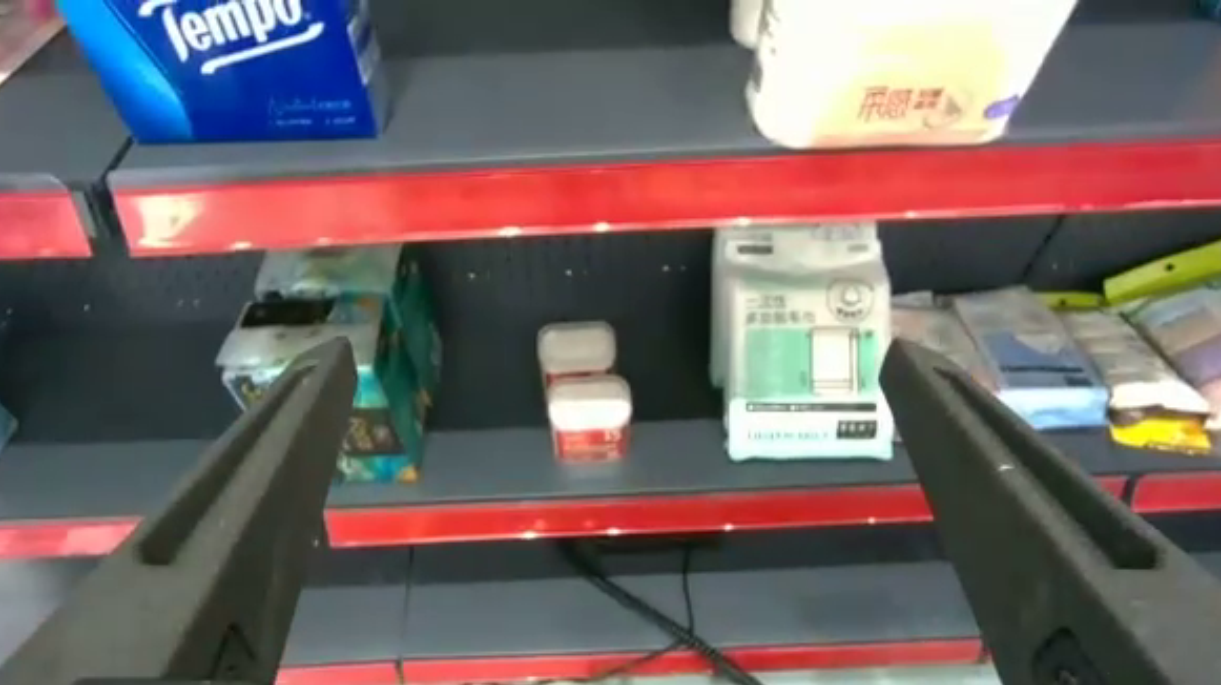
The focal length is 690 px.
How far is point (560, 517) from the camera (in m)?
0.70
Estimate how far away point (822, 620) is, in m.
0.99
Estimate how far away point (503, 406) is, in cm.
77.5
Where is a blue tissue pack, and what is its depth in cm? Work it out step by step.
Location: (223, 70)
Opposite edges: (97, 71), (381, 71)
Apparent size = 381 - 97 = 284 px
True size ≈ 15.9 cm
Distance from the camera = focal length · true size / apparent size = 690 · 15.9 / 284 = 38.6 cm
